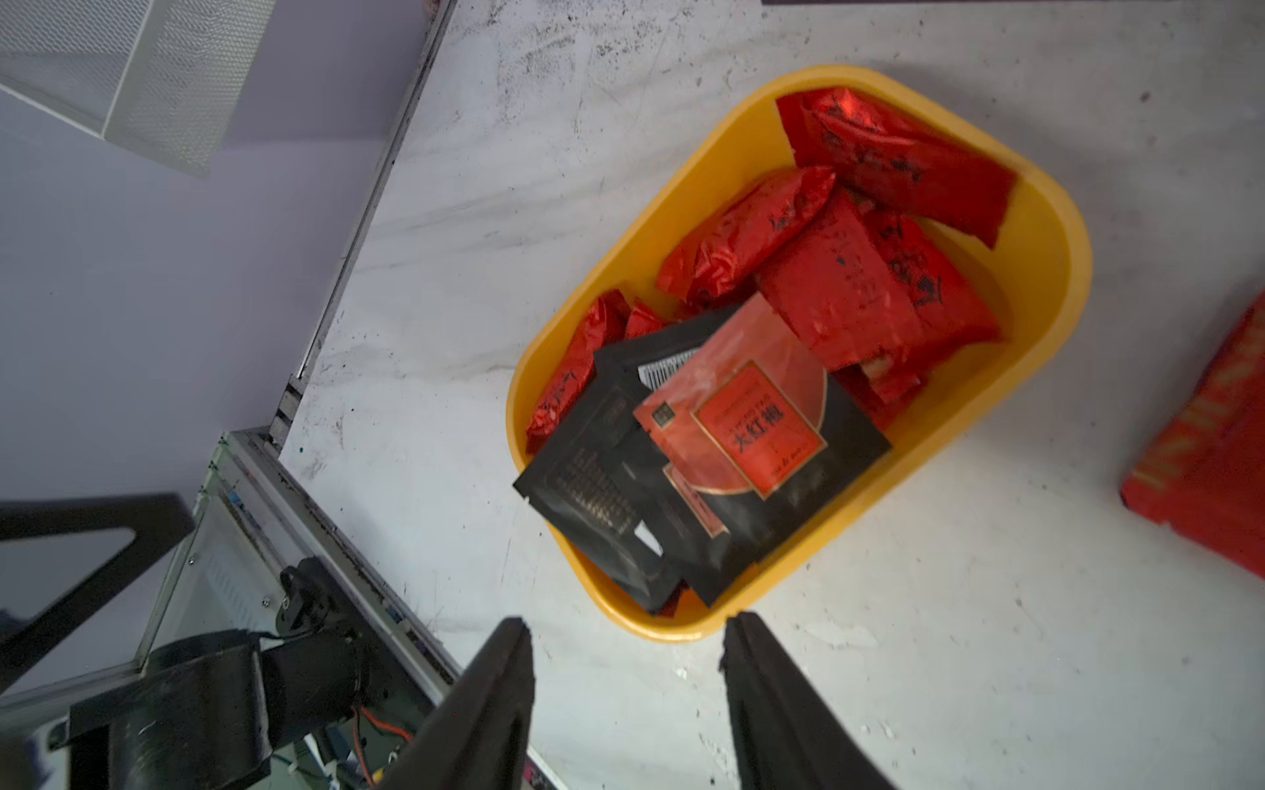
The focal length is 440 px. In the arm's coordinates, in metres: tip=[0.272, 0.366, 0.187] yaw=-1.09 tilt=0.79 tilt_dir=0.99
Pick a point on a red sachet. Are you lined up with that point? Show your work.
Red sachet: at (893, 157)
Going straight down, the gripper lands at: (746, 558)
Offset right in the picture ≈ 0.072 m
Offset up in the picture ≈ 0.156 m
Picture right, in the arm's axes = (cos(yaw), sin(yaw)) = (cos(-1.09), sin(-1.09)) = (0.462, -0.887)
Picture up, in the arm's axes = (-sin(yaw), cos(yaw)) = (0.887, 0.462)
Move = offset right * picture right + offset up * picture up = 0.072 * (0.462, -0.887) + 0.156 * (0.887, 0.462) = (0.172, 0.008) m
Goal = tip + move = (0.272, 0.366) + (0.172, 0.008) = (0.444, 0.374) m
Distance to move = sqrt(0.172^2 + 0.008^2) = 0.172 m
Lined up (within 0.02 m)? 0.172 >= 0.02, so no
